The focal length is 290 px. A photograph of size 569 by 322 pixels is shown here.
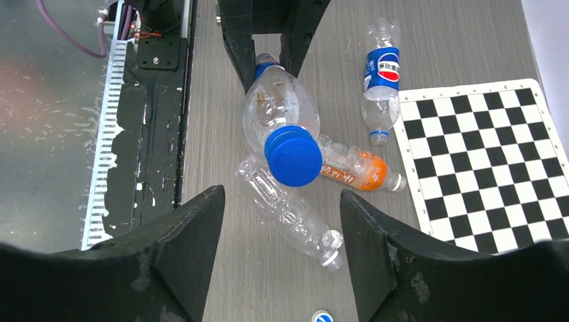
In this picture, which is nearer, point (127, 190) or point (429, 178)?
point (127, 190)

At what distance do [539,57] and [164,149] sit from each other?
781 mm

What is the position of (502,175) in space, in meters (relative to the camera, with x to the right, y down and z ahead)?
(0.400, 0.025, 0.532)

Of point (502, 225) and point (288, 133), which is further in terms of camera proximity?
point (502, 225)

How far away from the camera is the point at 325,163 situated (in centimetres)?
44.2

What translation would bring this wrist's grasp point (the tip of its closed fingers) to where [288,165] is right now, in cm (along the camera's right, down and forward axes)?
(0.4, -1.5, 0.8)

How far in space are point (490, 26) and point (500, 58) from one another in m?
0.077

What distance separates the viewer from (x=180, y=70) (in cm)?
50.8

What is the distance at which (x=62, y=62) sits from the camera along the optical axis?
1.598 feet

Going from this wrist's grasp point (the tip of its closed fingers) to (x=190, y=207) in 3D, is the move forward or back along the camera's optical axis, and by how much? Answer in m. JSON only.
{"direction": "back", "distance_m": 0.036}

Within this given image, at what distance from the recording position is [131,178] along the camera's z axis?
17.86 inches

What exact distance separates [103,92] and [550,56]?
875mm

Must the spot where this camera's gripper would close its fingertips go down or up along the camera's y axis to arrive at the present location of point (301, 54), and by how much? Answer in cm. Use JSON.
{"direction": "up", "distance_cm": 10.7}

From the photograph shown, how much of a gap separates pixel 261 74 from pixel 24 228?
438 millimetres

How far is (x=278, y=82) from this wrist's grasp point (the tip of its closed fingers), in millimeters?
95

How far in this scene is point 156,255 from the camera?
75 millimetres

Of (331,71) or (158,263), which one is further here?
(331,71)

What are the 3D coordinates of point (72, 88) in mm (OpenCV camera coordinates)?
(-355, -121, 478)

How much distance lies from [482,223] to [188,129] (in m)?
0.534

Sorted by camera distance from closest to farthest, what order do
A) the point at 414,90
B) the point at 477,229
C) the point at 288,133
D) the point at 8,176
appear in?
the point at 288,133 < the point at 8,176 < the point at 477,229 < the point at 414,90

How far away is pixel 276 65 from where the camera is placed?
0.739 feet

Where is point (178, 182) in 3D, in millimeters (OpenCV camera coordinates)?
(-174, 34, 471)

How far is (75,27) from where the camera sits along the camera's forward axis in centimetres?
50.7

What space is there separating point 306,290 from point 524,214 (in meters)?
0.417

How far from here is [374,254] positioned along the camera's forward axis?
0.091 meters

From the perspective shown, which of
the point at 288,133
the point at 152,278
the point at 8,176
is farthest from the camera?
the point at 8,176

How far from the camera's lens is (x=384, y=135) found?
0.483 metres
